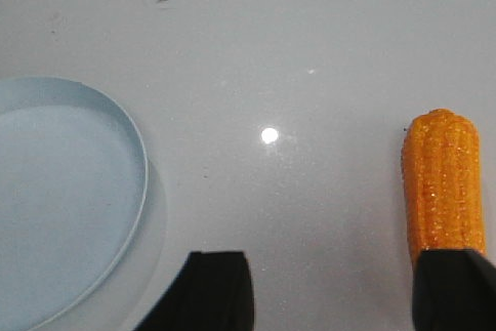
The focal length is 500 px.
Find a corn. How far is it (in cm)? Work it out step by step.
Location: (441, 169)
Opposite edges: (404, 188), (479, 184)
Span in pixels = √((479 − 404)² + (188 − 184)²) = 75 px
Real span ≈ 4.3 cm
Depth = focal length × real span ÷ span in pixels = 500 × 4.3 ÷ 75 = 28.7 cm
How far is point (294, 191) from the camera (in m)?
0.338
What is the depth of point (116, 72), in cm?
40.0
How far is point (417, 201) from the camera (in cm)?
28.9
